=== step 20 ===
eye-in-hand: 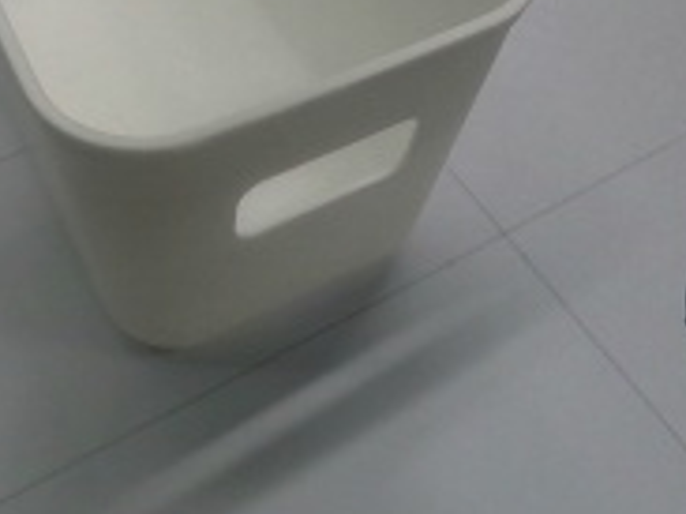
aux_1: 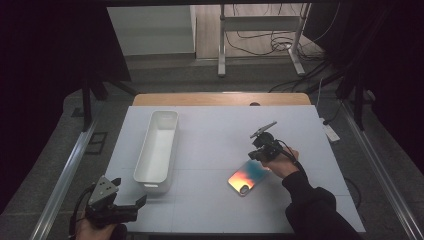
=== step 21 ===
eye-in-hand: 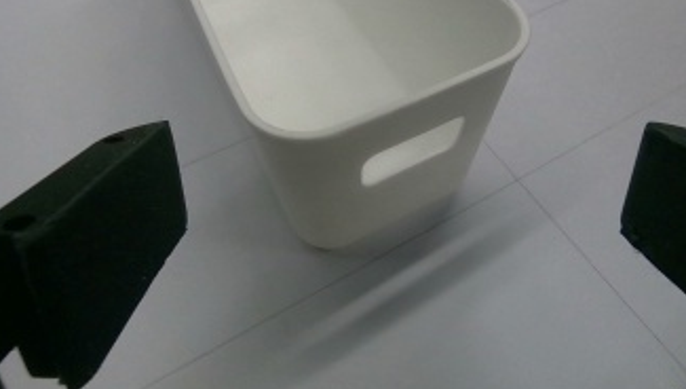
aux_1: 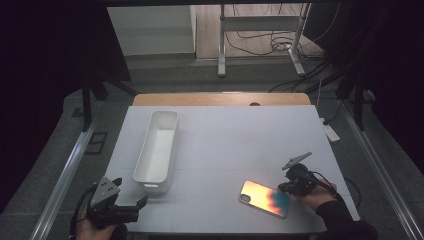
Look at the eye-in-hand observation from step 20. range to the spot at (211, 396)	20.2 centimeters
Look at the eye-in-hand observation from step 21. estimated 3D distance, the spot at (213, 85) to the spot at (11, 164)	11.0 centimeters
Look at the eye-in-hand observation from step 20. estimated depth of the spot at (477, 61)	15.3 centimeters
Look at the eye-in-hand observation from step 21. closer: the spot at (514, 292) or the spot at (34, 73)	The spot at (514, 292)
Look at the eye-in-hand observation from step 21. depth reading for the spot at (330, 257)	21.0 centimeters
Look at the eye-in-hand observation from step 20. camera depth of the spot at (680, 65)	27.6 centimeters
